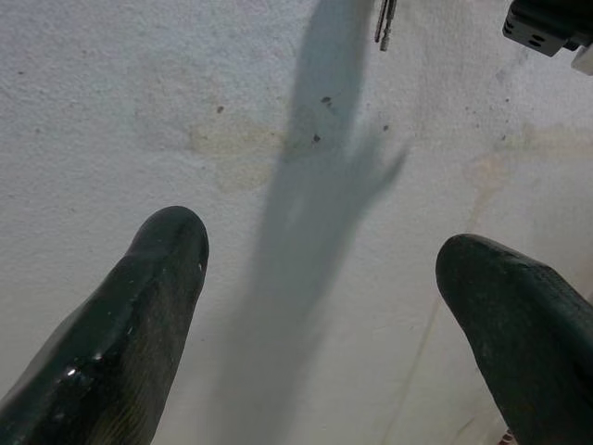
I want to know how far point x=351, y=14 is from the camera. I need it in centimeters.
21.6 cm
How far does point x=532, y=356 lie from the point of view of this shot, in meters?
0.067 m
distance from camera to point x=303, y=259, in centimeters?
30.5 cm
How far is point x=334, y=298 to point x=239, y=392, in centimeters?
13.6 cm
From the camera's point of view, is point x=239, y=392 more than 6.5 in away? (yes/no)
Yes
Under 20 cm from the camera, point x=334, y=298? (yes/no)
No
